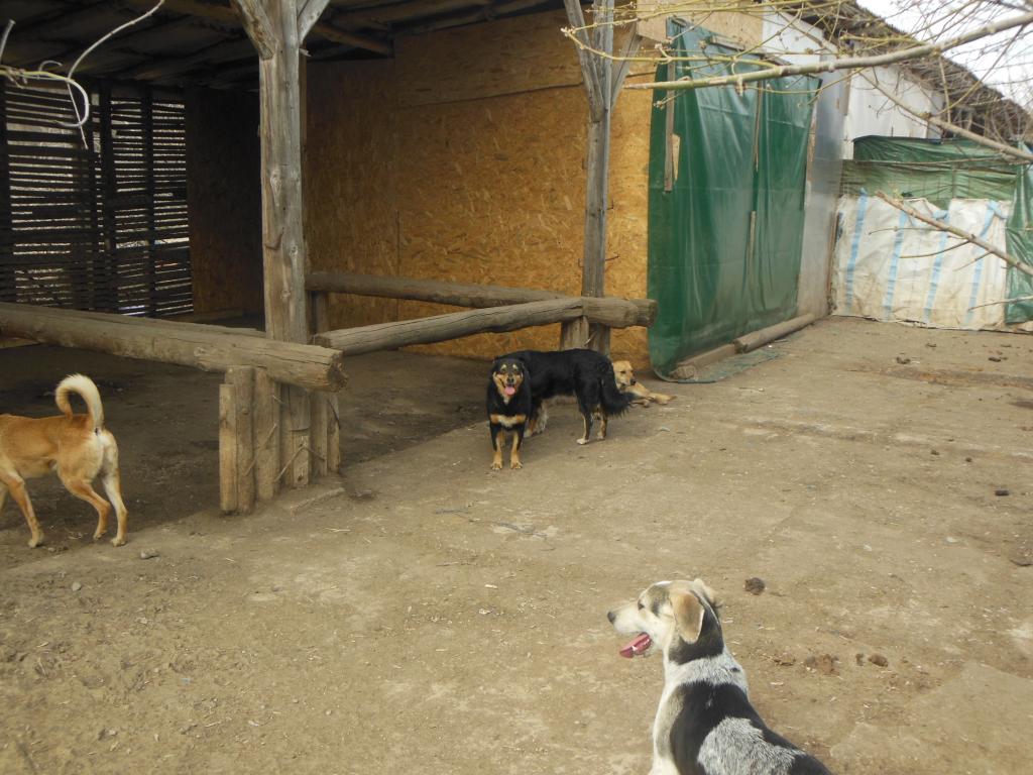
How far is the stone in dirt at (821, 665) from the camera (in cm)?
386.7
